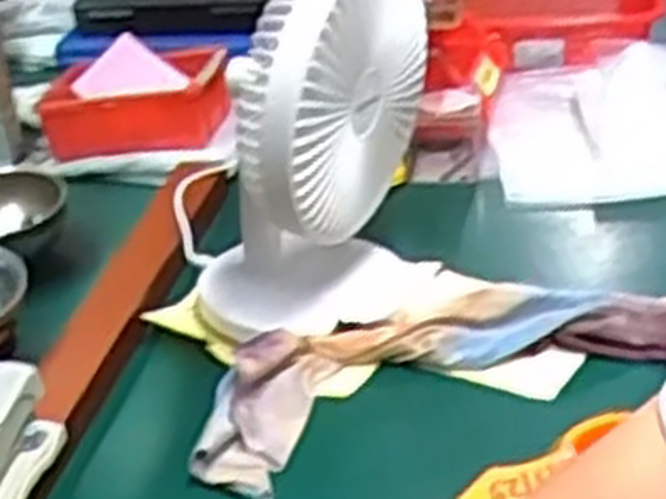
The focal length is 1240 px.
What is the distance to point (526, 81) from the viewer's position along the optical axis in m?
1.049

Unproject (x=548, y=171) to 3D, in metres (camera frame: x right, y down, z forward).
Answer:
(0.162, -0.058, 0.957)

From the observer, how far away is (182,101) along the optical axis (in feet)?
3.216

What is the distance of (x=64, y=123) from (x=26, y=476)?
41.6cm

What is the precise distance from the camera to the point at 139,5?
45.86 inches

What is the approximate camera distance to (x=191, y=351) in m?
0.760

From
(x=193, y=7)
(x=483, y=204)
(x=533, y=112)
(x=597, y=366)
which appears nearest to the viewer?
(x=597, y=366)

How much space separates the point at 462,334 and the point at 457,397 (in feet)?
0.134

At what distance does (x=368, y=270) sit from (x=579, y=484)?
46.4 centimetres

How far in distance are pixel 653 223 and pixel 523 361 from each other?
21.0 centimetres

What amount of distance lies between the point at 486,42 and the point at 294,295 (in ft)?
1.210

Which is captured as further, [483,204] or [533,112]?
[533,112]

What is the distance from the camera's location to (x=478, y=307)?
0.747 metres

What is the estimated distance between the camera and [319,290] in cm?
79.4

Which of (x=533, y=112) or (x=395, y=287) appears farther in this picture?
(x=533, y=112)

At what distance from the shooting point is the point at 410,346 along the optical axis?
73.7 centimetres

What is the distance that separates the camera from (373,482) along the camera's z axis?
665mm

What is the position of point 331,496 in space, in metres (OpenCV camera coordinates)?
(-0.001, 0.132, 0.654)

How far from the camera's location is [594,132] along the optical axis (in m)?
0.965

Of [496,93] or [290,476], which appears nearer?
[290,476]

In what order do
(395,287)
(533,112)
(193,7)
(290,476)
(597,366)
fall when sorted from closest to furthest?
(290,476)
(597,366)
(395,287)
(533,112)
(193,7)

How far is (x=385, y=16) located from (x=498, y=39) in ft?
1.219

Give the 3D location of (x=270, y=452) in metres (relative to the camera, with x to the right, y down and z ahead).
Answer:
(-0.034, 0.111, 0.672)
